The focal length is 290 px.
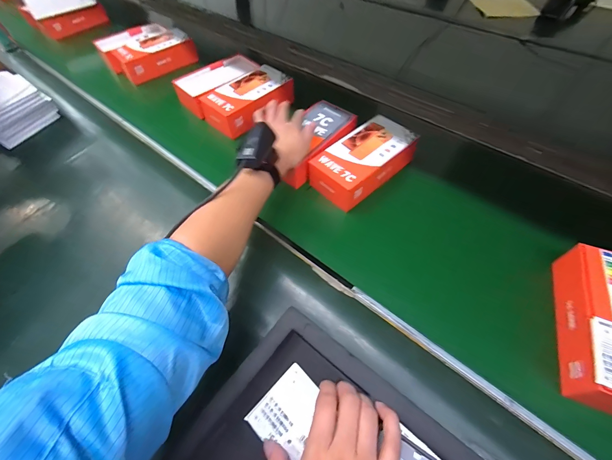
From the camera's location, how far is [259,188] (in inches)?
15.05

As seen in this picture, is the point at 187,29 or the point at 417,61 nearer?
the point at 417,61

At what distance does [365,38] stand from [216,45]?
2.421ft

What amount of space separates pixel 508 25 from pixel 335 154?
3.108 ft

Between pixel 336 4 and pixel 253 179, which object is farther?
pixel 336 4

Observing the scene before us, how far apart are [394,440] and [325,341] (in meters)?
0.105

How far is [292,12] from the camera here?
149.0 cm

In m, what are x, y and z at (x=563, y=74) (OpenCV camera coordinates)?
(0.962, -0.581, 1.104)

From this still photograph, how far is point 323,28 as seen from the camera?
1297mm

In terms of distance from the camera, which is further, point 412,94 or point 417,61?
point 417,61

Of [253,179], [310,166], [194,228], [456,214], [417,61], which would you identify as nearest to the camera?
[194,228]

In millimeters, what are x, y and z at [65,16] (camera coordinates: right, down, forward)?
(-735, -651, 902)

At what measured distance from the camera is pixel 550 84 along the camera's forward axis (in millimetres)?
1126

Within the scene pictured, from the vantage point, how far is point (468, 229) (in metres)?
0.656

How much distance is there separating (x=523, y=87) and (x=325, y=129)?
1.053 m

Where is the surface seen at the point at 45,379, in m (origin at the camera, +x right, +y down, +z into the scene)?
(-0.164, 0.094, 0.185)

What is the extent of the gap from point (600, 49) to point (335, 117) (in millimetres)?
1185

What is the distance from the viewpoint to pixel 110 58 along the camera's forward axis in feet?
2.508

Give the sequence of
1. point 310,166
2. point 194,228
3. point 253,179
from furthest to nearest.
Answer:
point 310,166
point 253,179
point 194,228

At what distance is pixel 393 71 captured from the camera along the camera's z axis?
3.899 feet

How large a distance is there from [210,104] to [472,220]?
609mm

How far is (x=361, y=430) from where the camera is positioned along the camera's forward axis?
251 mm

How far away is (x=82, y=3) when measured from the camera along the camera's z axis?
2.957 feet
